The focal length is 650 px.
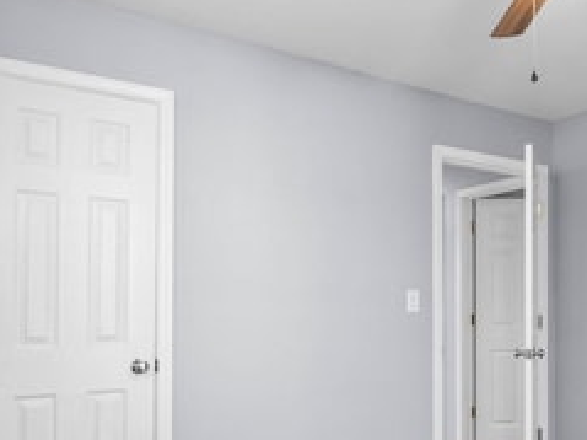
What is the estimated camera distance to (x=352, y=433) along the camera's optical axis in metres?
3.57

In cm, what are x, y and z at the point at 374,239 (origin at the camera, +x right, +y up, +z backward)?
(48, -12, -379)

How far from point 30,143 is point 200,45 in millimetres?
891

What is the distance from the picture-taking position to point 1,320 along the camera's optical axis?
304cm

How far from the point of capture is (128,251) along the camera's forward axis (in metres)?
3.26

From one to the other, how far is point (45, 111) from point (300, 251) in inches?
48.7

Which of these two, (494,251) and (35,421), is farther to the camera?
(494,251)

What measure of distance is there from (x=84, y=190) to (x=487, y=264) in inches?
134

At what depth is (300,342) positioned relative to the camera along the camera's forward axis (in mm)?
3539

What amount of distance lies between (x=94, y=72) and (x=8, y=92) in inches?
13.4

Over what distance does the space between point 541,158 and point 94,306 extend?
3.00 m

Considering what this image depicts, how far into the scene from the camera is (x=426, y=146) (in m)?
4.02

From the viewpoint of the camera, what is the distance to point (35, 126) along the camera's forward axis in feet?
10.5

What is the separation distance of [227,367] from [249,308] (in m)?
0.31

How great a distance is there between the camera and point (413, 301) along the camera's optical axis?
384 cm

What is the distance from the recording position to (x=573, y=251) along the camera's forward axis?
13.9 feet

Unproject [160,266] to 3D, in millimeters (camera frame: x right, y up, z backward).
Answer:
(-555, -236, -3302)

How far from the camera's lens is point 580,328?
4.09m

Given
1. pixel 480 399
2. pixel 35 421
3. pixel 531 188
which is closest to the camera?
pixel 35 421

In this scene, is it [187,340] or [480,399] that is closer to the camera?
[187,340]

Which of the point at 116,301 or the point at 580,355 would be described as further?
the point at 580,355

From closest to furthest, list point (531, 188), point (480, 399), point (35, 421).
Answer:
point (35, 421), point (531, 188), point (480, 399)

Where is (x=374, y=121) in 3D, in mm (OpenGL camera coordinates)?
(495, 553, -3886)
